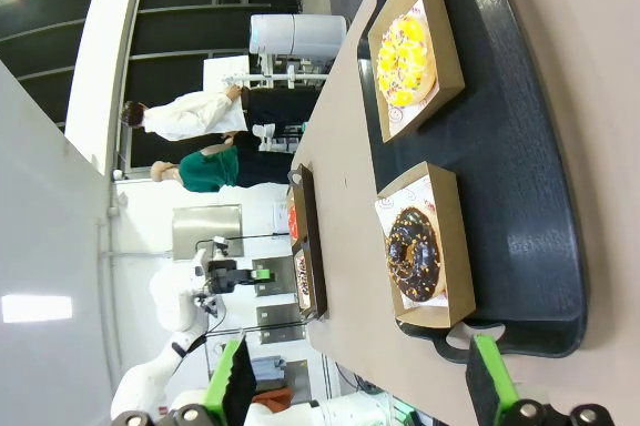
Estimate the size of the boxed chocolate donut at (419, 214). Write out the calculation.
Actual span ~ 14.6 cm
Edges: (411, 169), (439, 327)
Span in pixels = sqrt((439 - 411)**2 + (327 - 169)**2) = 160 px
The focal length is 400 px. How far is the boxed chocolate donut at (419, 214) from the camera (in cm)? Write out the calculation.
Distance from the camera = focal length * actual span / span in pixels = 400 * 14.6 / 160 = 36.5 cm
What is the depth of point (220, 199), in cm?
421.6
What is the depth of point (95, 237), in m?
3.483
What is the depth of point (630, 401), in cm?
18.6
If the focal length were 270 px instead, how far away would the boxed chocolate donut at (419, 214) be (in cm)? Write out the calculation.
Distance from the camera = focal length * actual span / span in pixels = 270 * 14.6 / 160 = 24.6 cm
